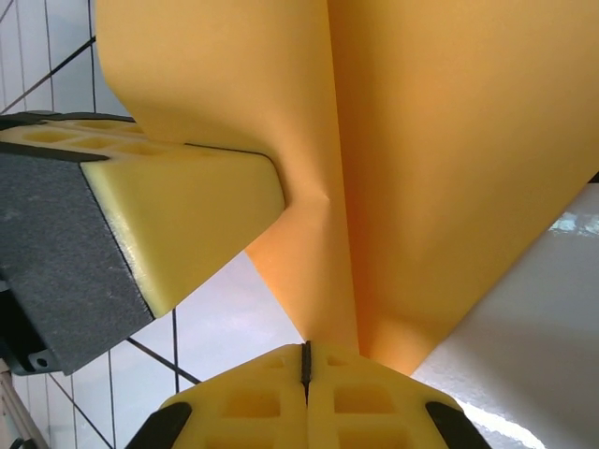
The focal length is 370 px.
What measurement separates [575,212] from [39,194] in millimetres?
110

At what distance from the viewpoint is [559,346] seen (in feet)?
0.267

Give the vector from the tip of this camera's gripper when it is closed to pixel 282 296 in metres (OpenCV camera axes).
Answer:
(-0.007, -0.016, 0.008)

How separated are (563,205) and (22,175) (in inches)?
4.32

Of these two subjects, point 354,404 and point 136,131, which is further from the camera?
point 136,131

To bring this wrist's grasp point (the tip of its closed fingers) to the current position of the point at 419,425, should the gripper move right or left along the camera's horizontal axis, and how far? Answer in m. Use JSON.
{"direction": "right", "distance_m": 0.017}

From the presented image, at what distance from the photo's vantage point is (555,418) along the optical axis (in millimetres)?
83

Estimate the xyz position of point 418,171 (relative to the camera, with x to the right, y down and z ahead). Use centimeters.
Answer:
(3.1, -1.5, 9.5)

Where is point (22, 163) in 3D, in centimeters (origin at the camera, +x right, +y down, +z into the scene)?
(-5.3, -1.2, 7.0)

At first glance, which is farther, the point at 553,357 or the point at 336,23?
the point at 336,23

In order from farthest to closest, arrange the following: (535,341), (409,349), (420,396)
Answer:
1. (409,349)
2. (535,341)
3. (420,396)

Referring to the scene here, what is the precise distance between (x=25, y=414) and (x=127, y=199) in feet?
2.038

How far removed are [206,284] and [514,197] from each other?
136 mm

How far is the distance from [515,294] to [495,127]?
3.9 centimetres

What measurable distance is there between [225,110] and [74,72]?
0.263 m

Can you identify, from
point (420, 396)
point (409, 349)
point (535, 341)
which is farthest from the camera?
point (409, 349)

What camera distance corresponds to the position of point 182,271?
0.260 ft

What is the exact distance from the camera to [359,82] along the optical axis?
10.3 cm

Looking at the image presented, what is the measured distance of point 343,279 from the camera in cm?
9.9

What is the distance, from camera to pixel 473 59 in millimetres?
86

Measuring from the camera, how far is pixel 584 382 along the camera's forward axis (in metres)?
0.079

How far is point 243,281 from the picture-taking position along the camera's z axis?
0.157m

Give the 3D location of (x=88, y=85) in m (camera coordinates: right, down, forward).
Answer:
(-0.149, -0.101, 0.260)

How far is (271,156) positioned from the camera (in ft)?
0.291

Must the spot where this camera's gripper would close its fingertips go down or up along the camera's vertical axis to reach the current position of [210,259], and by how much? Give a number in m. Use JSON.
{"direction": "up", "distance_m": 0.027}

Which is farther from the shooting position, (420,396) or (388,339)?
(388,339)

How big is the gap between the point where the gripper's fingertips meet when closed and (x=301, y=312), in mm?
14
